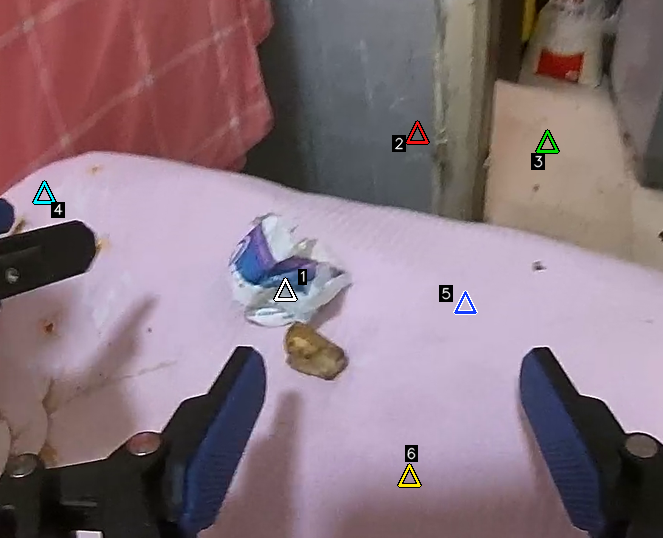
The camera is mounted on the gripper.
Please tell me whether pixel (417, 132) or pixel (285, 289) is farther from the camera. Pixel (417, 132).
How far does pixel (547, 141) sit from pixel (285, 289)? 1076mm.
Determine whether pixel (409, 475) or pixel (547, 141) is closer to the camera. Pixel (409, 475).
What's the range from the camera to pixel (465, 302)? 156mm.
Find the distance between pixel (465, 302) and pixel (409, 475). 66mm.
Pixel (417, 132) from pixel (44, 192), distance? 501mm.
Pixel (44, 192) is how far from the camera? 236mm.
